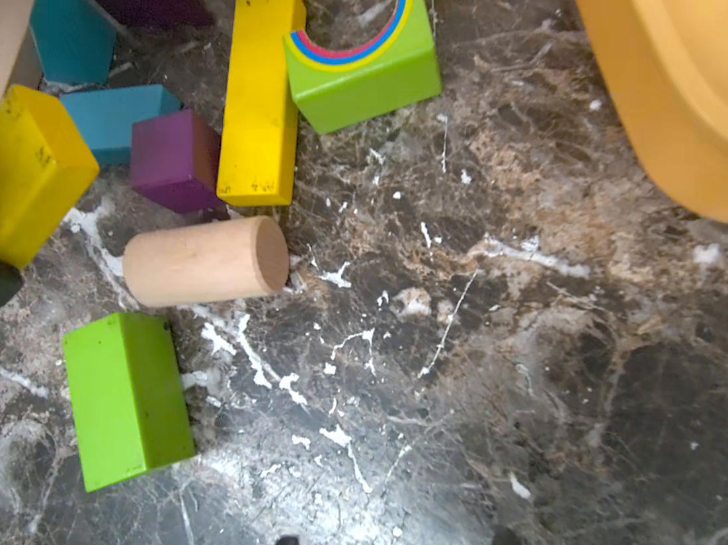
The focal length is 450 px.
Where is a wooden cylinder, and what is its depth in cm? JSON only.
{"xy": [205, 261], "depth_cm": 17.3}
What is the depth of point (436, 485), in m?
0.17
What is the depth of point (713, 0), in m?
0.17
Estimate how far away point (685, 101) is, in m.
0.11
